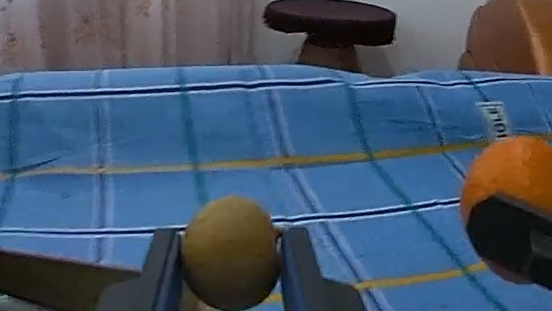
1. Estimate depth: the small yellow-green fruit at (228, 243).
roughly 0.108 metres
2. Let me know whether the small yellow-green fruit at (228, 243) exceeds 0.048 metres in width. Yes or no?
no
